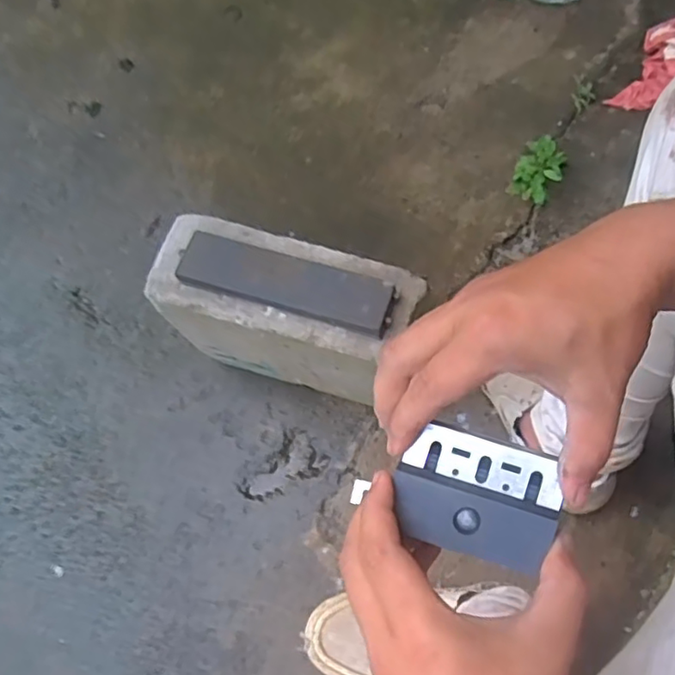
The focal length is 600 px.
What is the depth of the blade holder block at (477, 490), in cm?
30.0
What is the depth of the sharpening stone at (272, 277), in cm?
56.3
